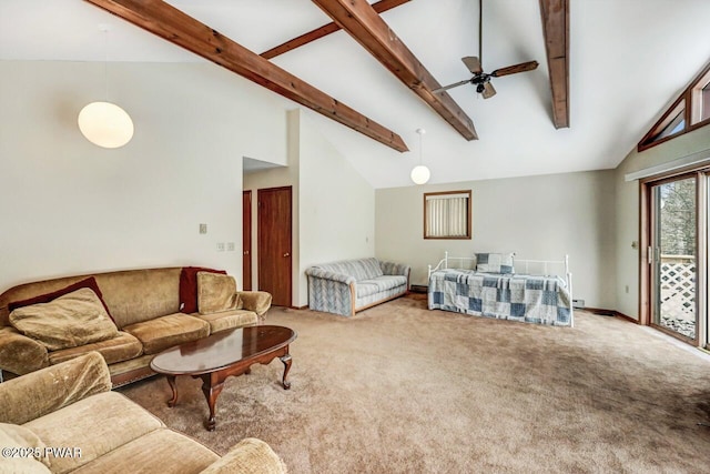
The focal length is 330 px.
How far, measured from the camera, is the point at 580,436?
82.6 inches

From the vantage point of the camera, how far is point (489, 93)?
132 inches

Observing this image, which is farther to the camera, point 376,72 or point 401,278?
point 401,278

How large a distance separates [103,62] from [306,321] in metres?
3.74

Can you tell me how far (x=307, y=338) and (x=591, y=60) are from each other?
4341mm

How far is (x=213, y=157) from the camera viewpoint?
14.1 ft

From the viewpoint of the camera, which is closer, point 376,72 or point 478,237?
point 376,72

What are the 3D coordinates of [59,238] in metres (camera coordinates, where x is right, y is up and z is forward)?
(-2.70, -0.01, 3.02)

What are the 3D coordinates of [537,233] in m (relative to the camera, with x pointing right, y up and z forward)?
(3.15, 0.06, 5.70)

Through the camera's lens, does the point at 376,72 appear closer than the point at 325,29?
No

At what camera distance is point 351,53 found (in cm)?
383

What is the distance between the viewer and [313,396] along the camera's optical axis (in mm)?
2594

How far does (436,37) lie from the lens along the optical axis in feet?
11.3

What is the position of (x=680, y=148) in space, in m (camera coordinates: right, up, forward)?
(3.70, 1.01, 3.75)

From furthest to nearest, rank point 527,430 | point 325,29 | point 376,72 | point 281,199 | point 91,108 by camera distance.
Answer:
point 281,199 > point 376,72 > point 325,29 > point 91,108 > point 527,430

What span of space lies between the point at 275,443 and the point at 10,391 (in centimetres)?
132

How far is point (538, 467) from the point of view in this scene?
182 cm

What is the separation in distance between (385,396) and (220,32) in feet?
11.4

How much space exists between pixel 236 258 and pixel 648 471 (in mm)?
4446

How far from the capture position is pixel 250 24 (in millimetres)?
3020

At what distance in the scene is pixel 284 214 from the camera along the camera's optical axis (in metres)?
5.49

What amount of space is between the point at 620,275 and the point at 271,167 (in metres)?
5.74

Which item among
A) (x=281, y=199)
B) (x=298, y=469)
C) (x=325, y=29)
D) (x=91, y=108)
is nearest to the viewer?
(x=298, y=469)
